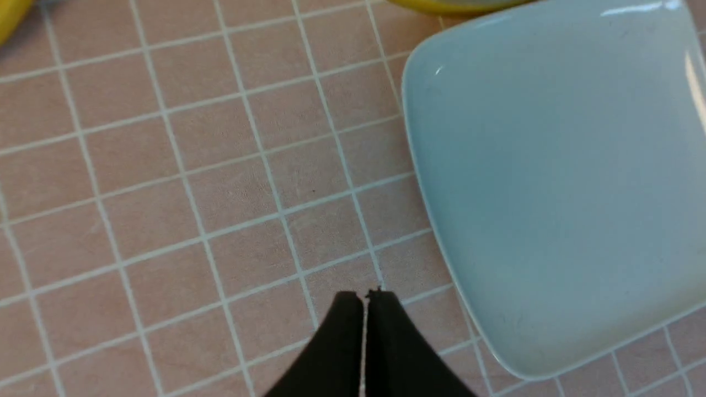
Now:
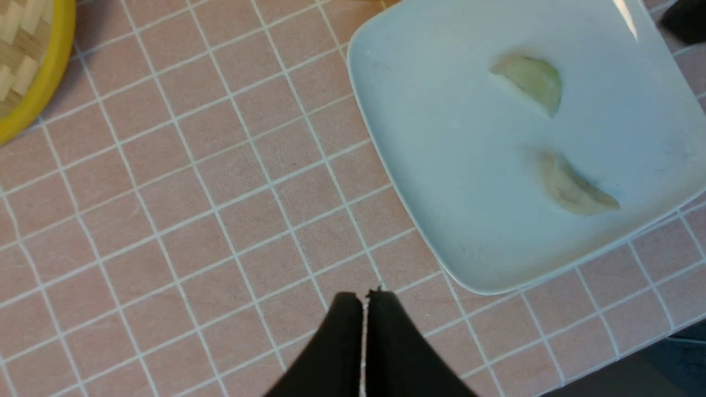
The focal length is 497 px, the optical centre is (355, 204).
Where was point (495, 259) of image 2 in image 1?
[534, 334]
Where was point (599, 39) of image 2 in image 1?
[657, 101]
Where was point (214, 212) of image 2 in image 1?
[202, 240]
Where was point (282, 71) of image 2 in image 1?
[313, 75]
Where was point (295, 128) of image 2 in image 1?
[320, 148]
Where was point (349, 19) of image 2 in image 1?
[399, 27]
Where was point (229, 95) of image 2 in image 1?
[242, 92]
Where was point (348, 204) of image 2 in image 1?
[374, 249]
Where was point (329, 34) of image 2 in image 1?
[374, 40]
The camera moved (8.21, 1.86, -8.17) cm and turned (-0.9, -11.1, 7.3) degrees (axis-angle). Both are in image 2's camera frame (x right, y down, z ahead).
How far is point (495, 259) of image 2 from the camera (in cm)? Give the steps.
Match in image 1: (534, 334)
Lens distortion: small
Without the rotation = (534, 334) rotated by (0.9, 11.1, -7.3) degrees = (668, 306)
Parallax in x = 668 - 495 = 173 px
Pixels from centre = 668 - 355 = 313 px
Depth = (focal length · move right - pixels from centre · move ahead) / parallax = (497 · 8.21 - 313 · (-8.17)) / 173 = (4080.37 - (-2557.21)) / 173 = 6637.58 / 173 = 38.4 cm
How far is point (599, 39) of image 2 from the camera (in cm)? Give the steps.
Match in image 1: (657, 101)
Lens distortion: small
Without the rotation = (657, 101) rotated by (0.9, 11.1, -7.3) degrees = (790, 26)
Parallax in x = 790 - 599 = 191 px
Pixels from centre = 790 - 355 = 435 px
Depth = (focal length · move right - pixels from centre · move ahead) / parallax = (497 · 8.21 - 435 · (-8.17)) / 191 = (4080.37 - (-3553.95)) / 191 = 7634.32 / 191 = 40.0 cm
